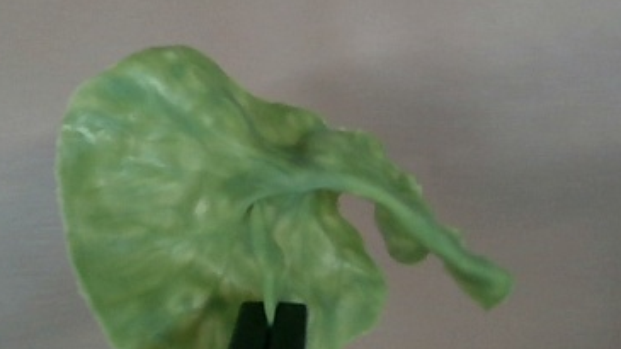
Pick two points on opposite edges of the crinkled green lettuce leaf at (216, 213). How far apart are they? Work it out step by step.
Physical size ≈ 8.3 cm
Endpoints: (74, 264), (384, 154)
Apparent size = √((384 − 74)² + (264 − 154)²) = 329 px
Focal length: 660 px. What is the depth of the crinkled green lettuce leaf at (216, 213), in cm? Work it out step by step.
Depth = focal length × physical size / apparent size = 660 × 8.3 / 329 = 16.7 cm
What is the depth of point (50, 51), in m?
0.34
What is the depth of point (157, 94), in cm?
16.1
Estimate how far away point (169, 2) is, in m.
0.34
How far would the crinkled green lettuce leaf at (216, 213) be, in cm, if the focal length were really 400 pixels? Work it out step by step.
Depth = focal length × physical size / apparent size = 400 × 8.3 / 329 = 10.1 cm
